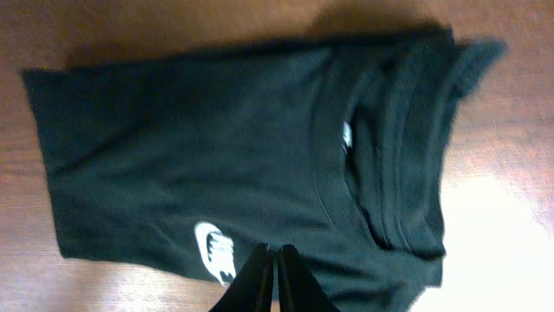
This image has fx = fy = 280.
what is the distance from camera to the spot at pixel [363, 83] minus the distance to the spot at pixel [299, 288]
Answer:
Around 4.1 inches
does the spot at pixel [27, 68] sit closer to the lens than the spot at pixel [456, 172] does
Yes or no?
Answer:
No
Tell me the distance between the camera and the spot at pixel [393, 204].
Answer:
Around 6.7 inches
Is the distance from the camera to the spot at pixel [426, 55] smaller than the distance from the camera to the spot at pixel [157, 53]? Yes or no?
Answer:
Yes
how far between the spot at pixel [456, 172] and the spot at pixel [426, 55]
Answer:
Around 2.9 inches
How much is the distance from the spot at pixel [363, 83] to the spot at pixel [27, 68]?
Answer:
Around 9.7 inches
